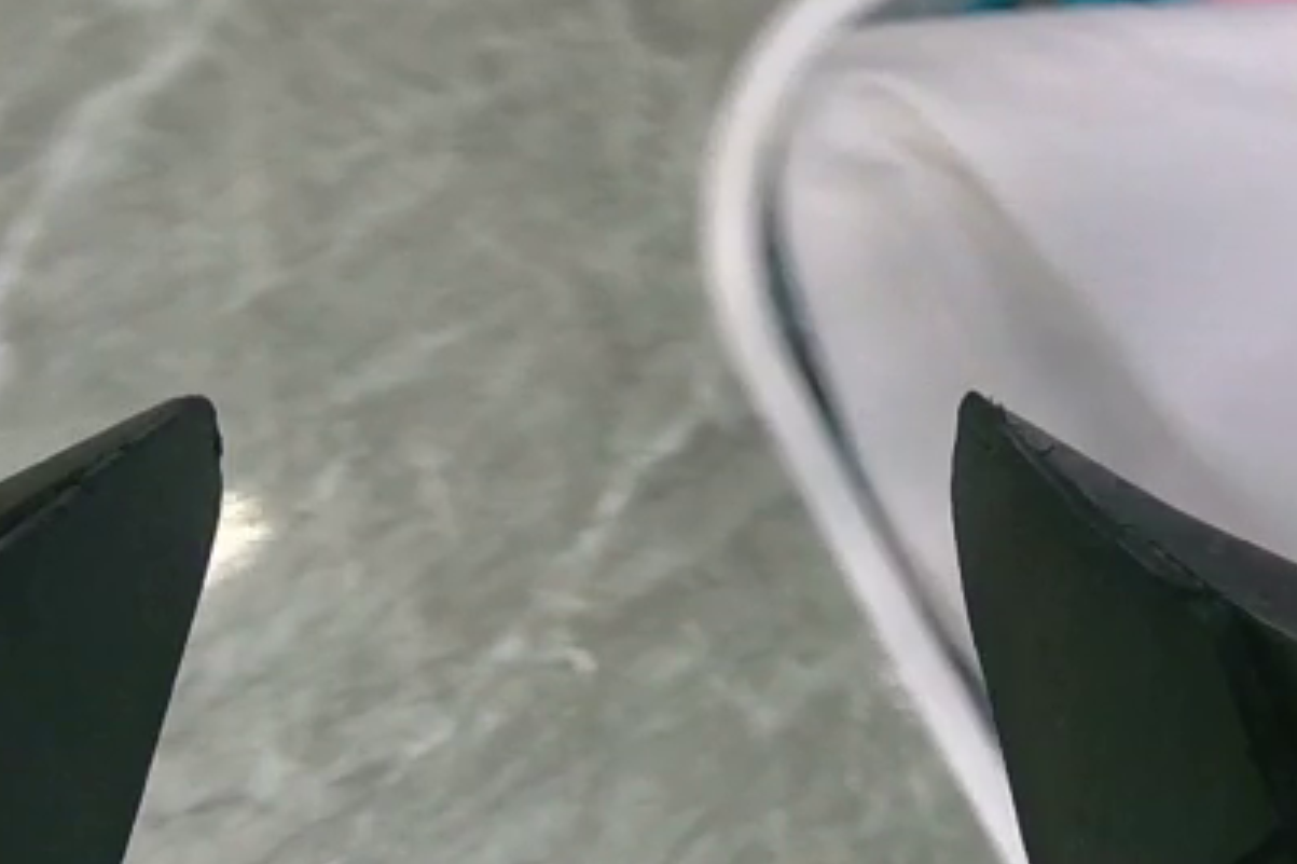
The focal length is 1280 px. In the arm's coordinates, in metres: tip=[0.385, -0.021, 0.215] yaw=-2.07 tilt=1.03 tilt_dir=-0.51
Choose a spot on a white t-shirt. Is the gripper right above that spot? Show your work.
White t-shirt: pixel (1182, 286)
Spot straight below the gripper: (599, 454)
Error right in the picture ≈ 0.109 m
Error up in the picture ≈ 0.028 m
Picture right, in the arm's axes = (cos(yaw), sin(yaw)) = (cos(-2.07), sin(-2.07)) = (-0.479, -0.878)
Picture up, in the arm's axes = (-sin(yaw), cos(yaw)) = (0.878, -0.479)
Move = error right · picture right + error up · picture up = 0.109 · (-0.479, -0.878) + 0.028 · (0.878, -0.479) = (-0.028, -0.109) m
New position = tip + move = (0.385, -0.021) + (-0.028, -0.109) = (0.357, -0.130) m
Length of the move = √((-0.028)² + (-0.109)²) = 0.113 m
Lined up (within 0.02 m)? 0.113 ≥ 0.02, so no
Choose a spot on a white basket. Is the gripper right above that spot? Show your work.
White basket: pixel (768, 169)
Spot straight below the gripper: (599, 454)
Error right in the picture ≈ 0.038 m
Error up in the picture ≈ 0.060 m
Picture right, in the arm's axes = (cos(yaw), sin(yaw)) = (cos(-2.07), sin(-2.07)) = (-0.479, -0.878)
Picture up, in the arm's axes = (-sin(yaw), cos(yaw)) = (0.878, -0.479)
Move = error right · picture right + error up · picture up = 0.038 · (-0.479, -0.878) + 0.060 · (0.878, -0.479) = (0.034, -0.062) m
New position = tip + move = (0.385, -0.021) + (0.034, -0.062) = (0.419, -0.083) m
Length of the move = √(0.034² + (-0.062)²) = 0.071 m
Lined up (within 0.02 m)? 0.071 ≥ 0.02, so no
